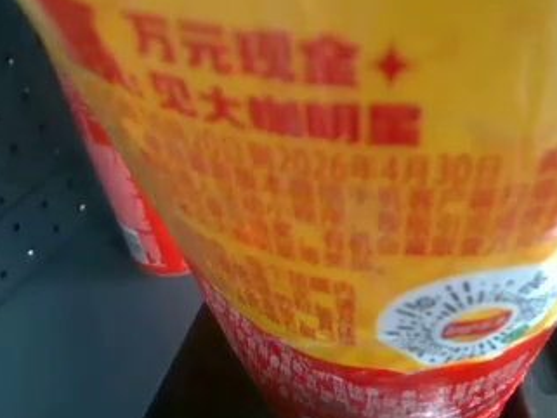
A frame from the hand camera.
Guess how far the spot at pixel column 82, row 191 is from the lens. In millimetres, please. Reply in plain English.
About 422 mm from the camera.
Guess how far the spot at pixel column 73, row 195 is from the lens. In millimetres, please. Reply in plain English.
It's 417 mm away.
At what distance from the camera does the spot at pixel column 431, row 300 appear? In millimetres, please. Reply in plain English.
47 mm from the camera.
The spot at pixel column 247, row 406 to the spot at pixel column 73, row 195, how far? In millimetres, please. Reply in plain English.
Around 369 mm.
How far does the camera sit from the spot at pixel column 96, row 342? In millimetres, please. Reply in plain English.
The depth is 377 mm.
